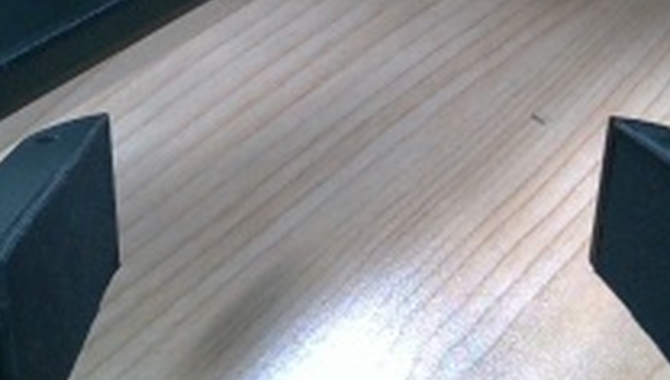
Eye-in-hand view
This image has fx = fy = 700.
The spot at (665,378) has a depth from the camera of 15cm.
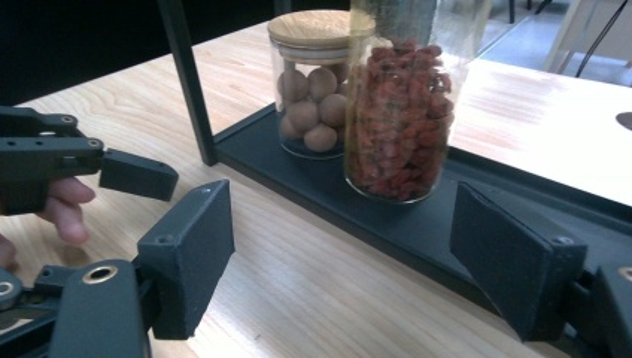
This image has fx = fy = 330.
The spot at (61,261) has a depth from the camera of 20cm.
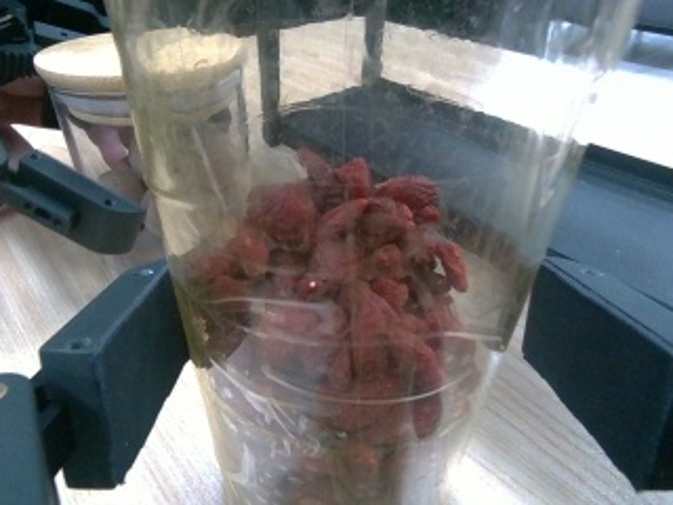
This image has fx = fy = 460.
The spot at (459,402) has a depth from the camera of 9cm.
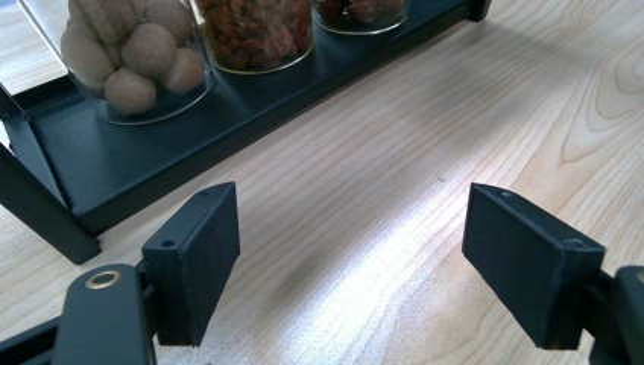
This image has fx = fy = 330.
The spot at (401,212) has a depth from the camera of 17cm.
